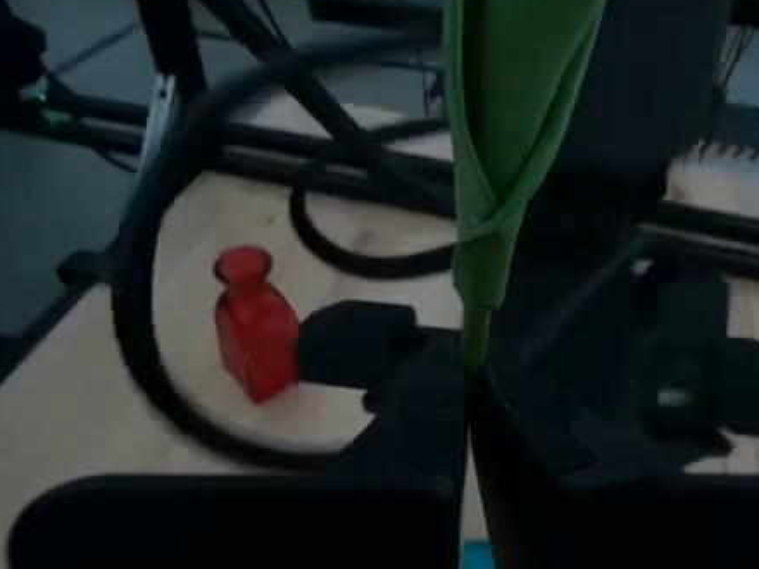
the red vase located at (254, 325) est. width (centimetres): 5.3
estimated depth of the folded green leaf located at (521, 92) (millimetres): 79
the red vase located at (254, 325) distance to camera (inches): 14.7
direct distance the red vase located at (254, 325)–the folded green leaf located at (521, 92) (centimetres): 32.4
